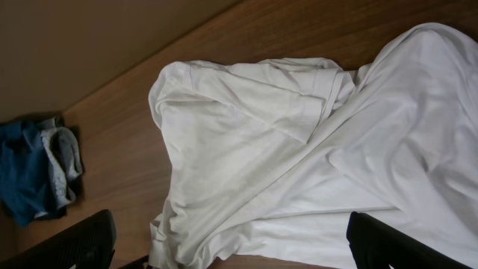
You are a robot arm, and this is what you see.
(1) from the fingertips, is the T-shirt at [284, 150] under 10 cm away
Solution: no
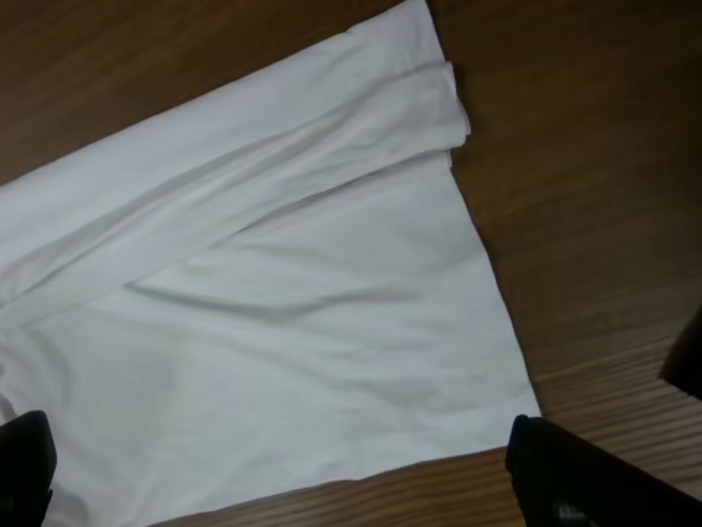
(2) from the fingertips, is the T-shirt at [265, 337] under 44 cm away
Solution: yes
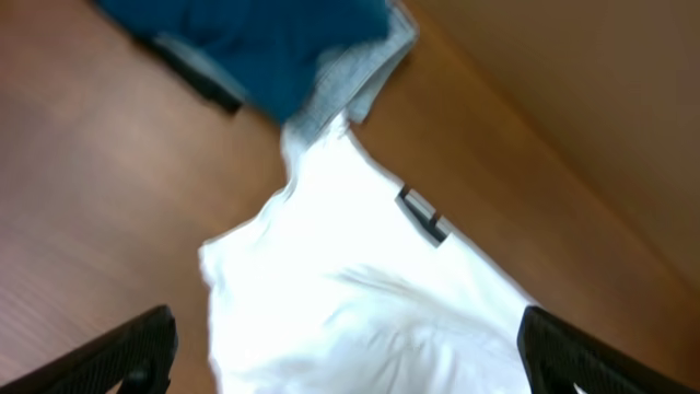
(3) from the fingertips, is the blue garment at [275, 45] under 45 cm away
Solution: yes
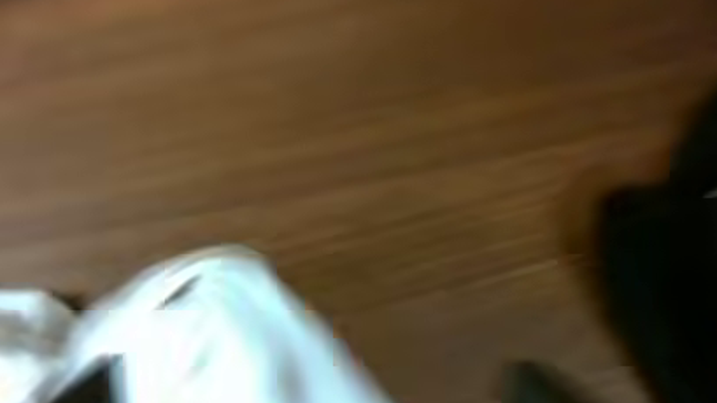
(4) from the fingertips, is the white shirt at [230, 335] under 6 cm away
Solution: no
